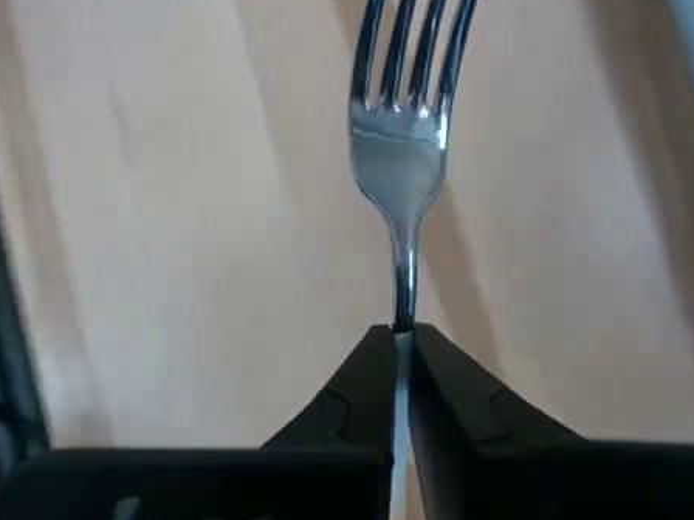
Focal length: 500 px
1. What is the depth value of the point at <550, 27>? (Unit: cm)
10.2 centimeters
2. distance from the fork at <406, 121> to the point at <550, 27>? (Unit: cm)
3.4 centimeters
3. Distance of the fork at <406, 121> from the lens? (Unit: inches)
4.1 inches
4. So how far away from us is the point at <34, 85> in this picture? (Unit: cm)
13.2 centimeters
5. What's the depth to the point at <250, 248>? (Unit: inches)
4.6 inches
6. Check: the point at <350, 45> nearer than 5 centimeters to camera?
no
